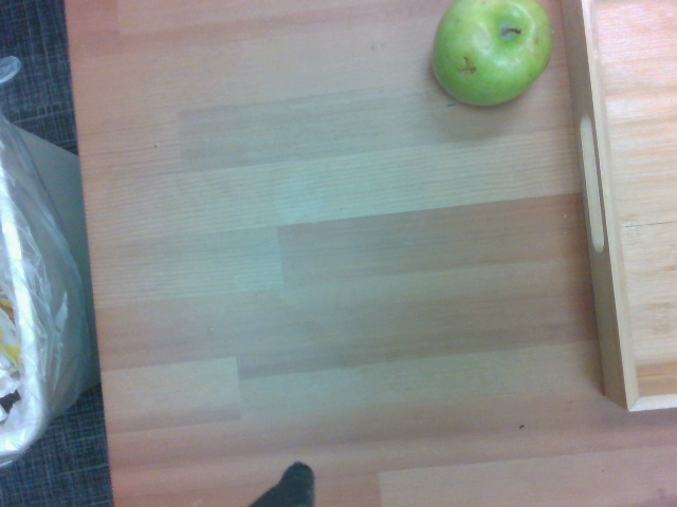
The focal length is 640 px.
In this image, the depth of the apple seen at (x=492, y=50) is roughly 40.6 centimetres.
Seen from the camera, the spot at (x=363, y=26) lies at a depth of 47.1 centimetres.
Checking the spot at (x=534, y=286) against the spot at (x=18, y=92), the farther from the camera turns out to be the spot at (x=18, y=92).
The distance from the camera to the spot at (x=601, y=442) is 45.0 centimetres.
